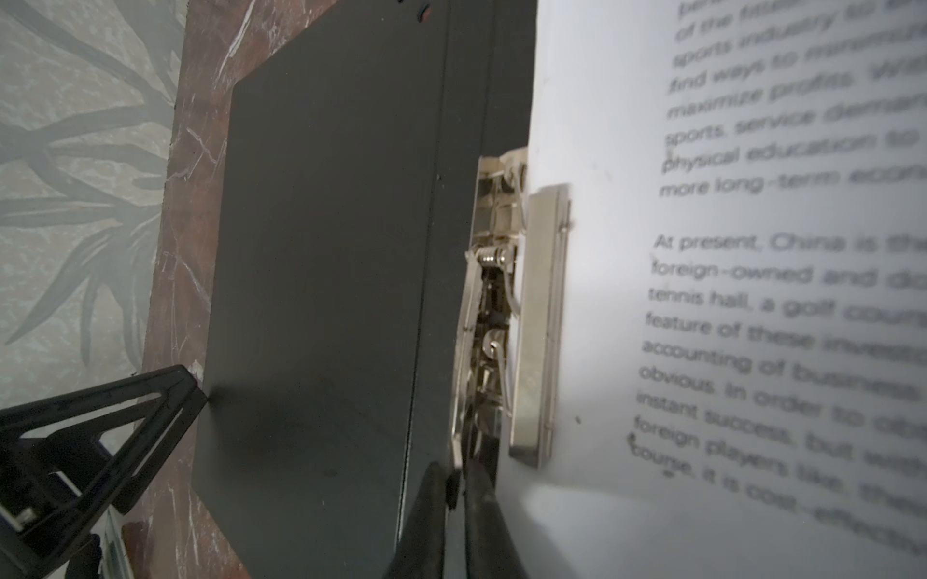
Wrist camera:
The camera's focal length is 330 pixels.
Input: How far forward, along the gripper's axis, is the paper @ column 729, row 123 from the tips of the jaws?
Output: 0.013 m
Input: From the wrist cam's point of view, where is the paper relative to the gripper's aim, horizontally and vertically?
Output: right: 0.059 m, then up: 0.086 m
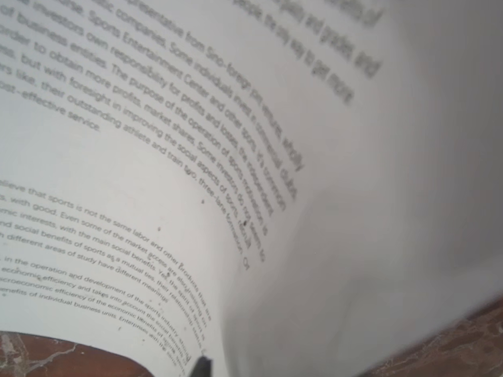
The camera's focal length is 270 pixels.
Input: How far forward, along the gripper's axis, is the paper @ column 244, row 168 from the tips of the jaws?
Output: 0.052 m
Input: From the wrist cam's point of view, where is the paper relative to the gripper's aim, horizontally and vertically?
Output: right: 0.004 m, then up: 0.051 m
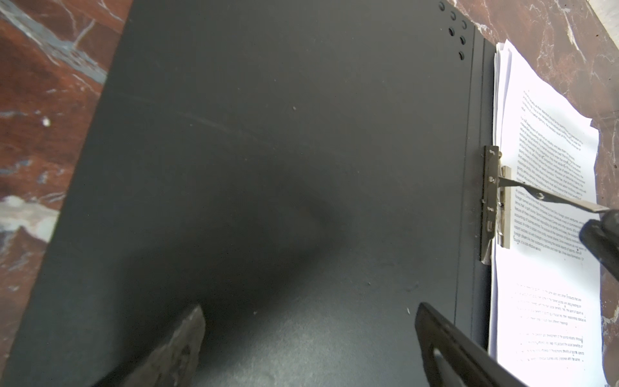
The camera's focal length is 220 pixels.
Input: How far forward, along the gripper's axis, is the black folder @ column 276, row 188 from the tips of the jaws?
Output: 0.043 m
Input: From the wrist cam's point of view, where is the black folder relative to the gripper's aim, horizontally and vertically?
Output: left: 0.016 m, then up: 0.037 m
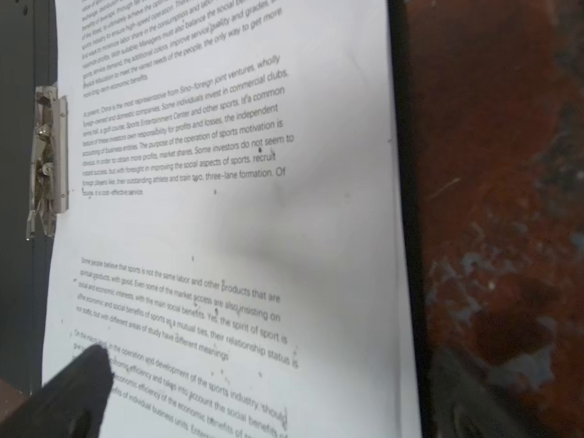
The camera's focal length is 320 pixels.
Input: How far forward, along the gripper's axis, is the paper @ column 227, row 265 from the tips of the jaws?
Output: 0.043 m
